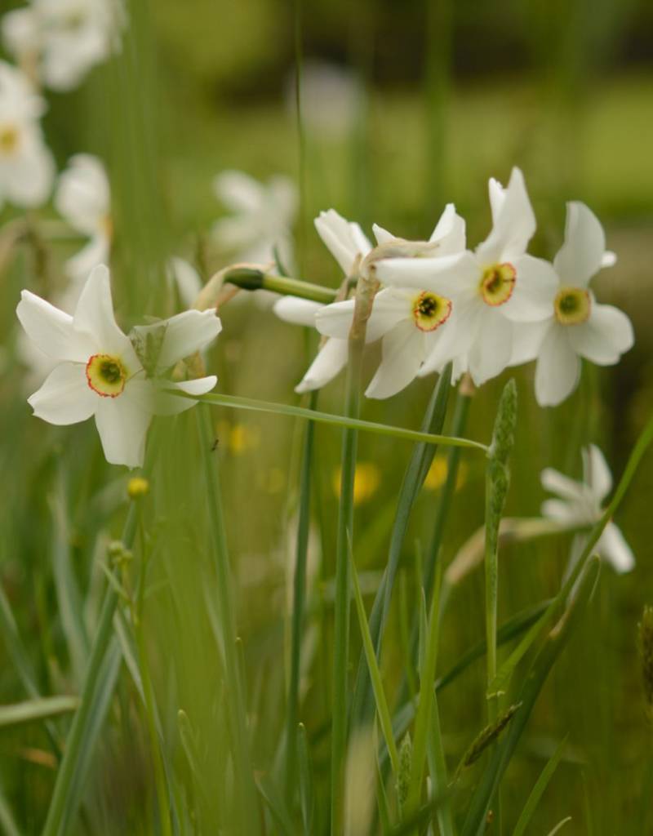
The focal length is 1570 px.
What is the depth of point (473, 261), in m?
0.422
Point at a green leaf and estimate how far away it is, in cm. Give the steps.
Location: (330, 419)
Edge pixels: (167, 389), (486, 449)
Size in pixels = √((486 − 167)² + (449 − 389)²) = 325 px
True size ≈ 8.3 cm
Depth = focal length × true size ÷ size in pixels = 1570 × 8.3 ÷ 325 = 40.1 cm
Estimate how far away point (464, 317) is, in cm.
42.5
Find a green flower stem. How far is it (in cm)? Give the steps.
Location: (228, 636)
Edge pixels: (204, 409), (250, 830)
Size in pixels = √((250 − 204)² + (830 − 409)²) = 424 px
True size ≈ 11.6 cm
Depth = focal length × true size ÷ size in pixels = 1570 × 11.6 ÷ 424 = 43.0 cm
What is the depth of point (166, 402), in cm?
40.3
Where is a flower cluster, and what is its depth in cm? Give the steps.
Location: (471, 301)
Edge pixels: (275, 309), (624, 313)
Size in pixels = √((624 − 275)² + (313 − 309)²) = 349 px
True size ≈ 9.7 cm
Depth = focal length × true size ÷ size in pixels = 1570 × 9.7 ÷ 349 = 43.6 cm
